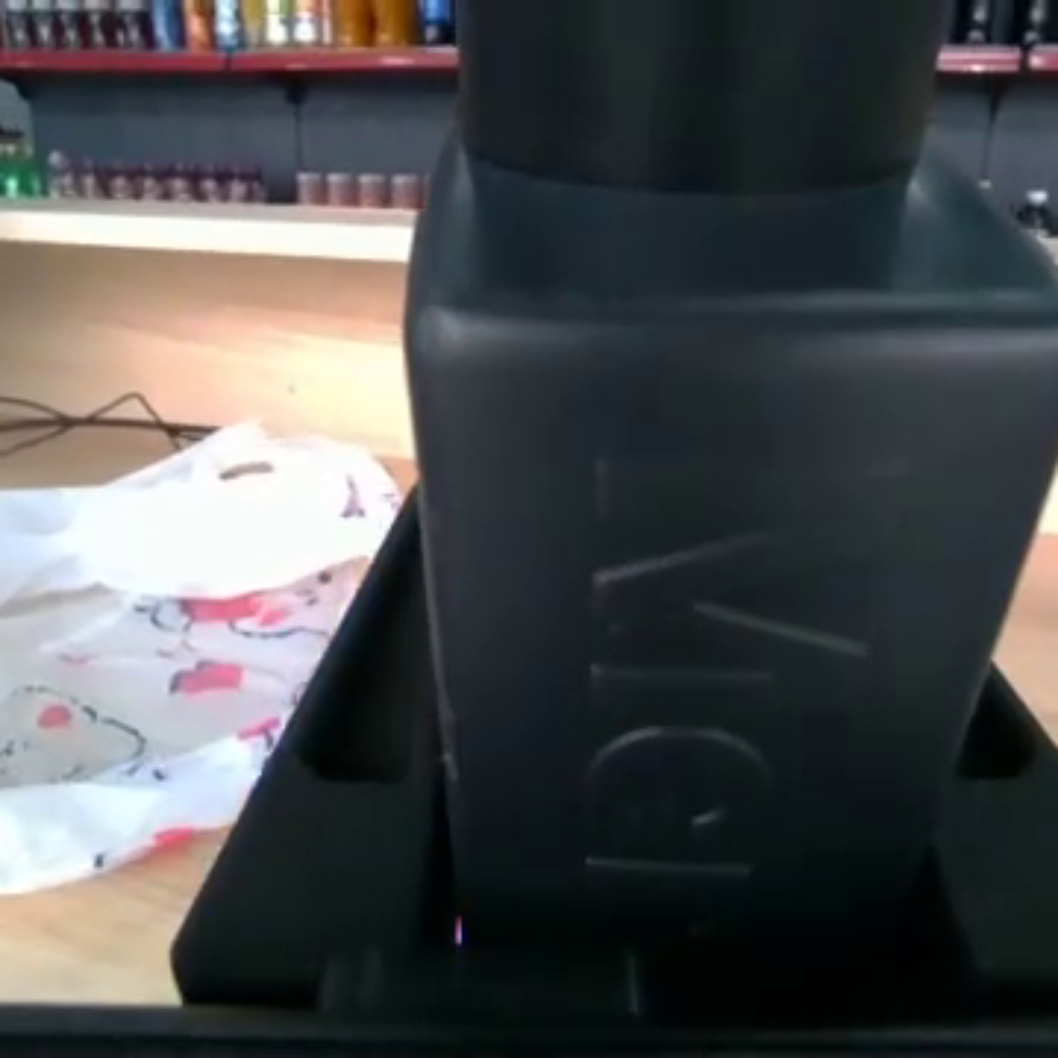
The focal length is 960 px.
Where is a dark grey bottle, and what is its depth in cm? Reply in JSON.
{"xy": [753, 342], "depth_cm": 4.9}
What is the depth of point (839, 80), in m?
0.055
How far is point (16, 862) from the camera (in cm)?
27.4
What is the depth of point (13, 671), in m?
0.368
